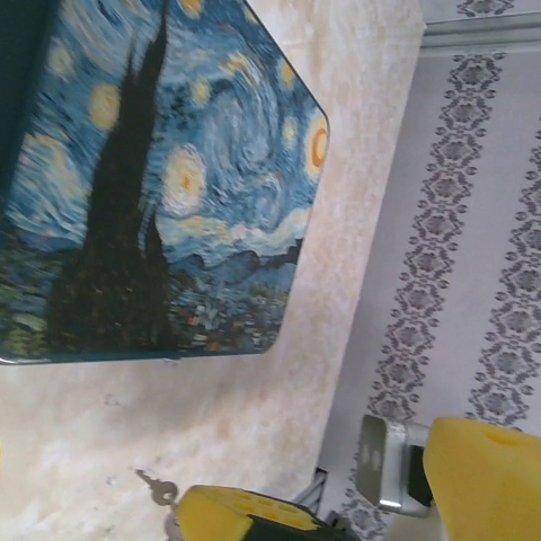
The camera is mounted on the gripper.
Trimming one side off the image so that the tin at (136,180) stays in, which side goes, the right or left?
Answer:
Right.
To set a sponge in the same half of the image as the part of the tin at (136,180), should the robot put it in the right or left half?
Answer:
Left.
